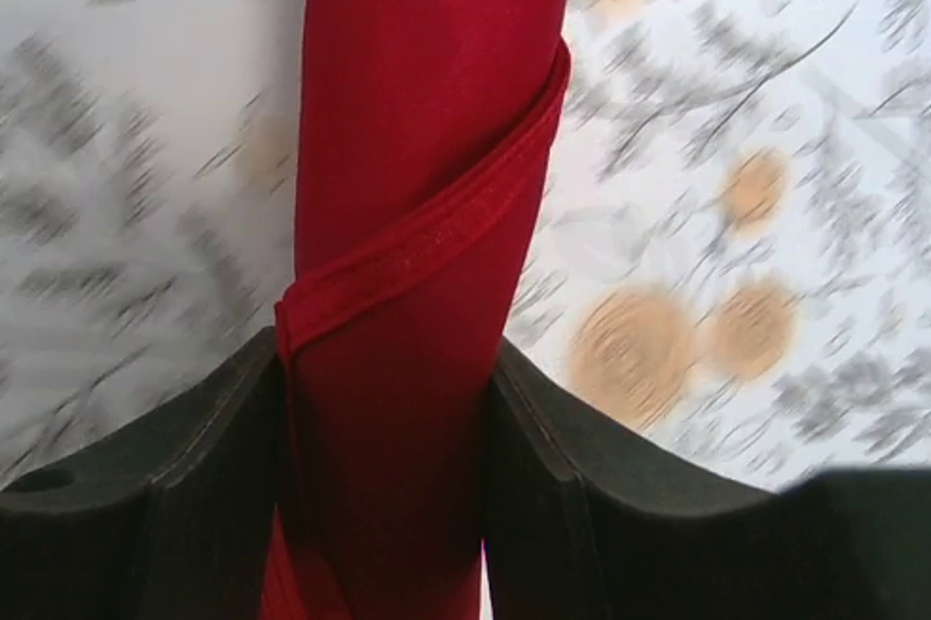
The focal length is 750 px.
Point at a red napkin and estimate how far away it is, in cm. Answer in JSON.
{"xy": [435, 57], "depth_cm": 11.6}
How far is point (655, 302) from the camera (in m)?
0.188
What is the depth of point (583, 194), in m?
0.174
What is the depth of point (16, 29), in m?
0.127
